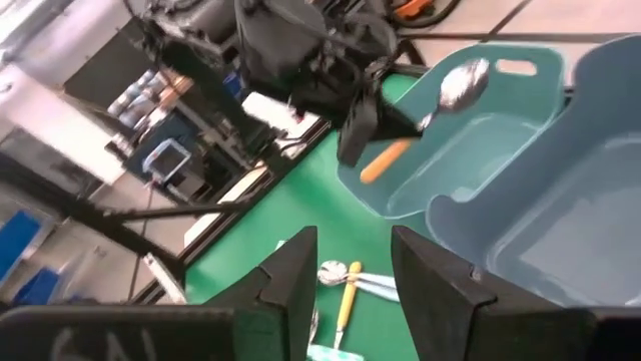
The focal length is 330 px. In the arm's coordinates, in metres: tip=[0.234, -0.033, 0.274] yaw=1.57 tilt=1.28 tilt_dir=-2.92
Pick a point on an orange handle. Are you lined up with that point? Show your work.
Orange handle: at (377, 166)
Going straight down, the gripper lands: below the image
Error right in the image: about -0.053 m
Error up in the image: about 0.247 m
Image right, in the arm's axes = (cos(yaw), sin(yaw)) = (cos(1.57), sin(1.57)) = (0.001, 1.000)
Image up, in the arm's axes = (-sin(yaw), cos(yaw)) = (-1.000, 0.001)
Move = error right * image right + error up * image up = -0.053 * (0.001, 1.000) + 0.247 * (-1.000, 0.001) = (-0.247, -0.053) m
Goal = tip + move = (0.234, -0.033) + (-0.247, -0.053) = (-0.013, -0.086) m
Length of the move = sqrt((-0.247)^2 + (-0.053)^2) = 0.253 m
Lined up (within 0.02 m)? 0.253 >= 0.02, so no
